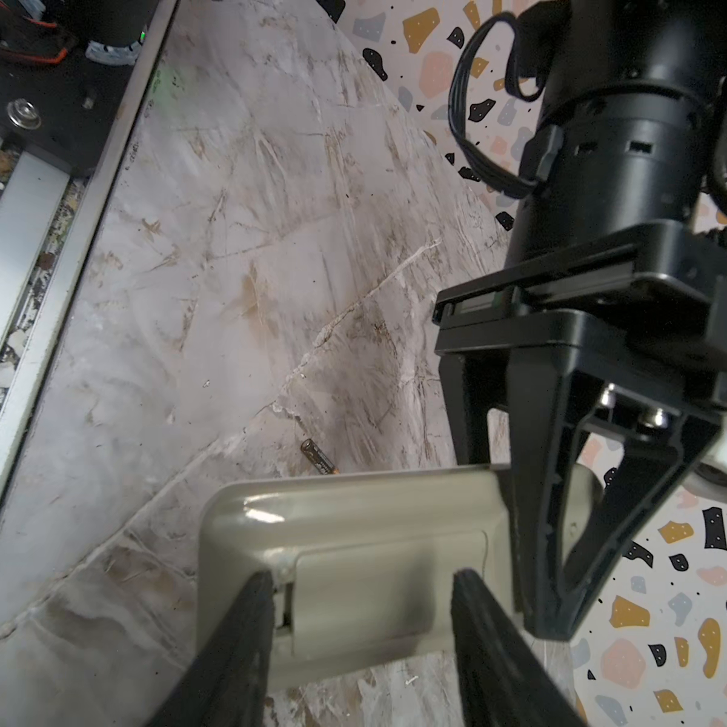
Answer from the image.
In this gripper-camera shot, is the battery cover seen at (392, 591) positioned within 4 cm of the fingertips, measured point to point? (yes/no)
yes

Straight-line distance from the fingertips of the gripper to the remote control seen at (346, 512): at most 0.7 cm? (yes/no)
no

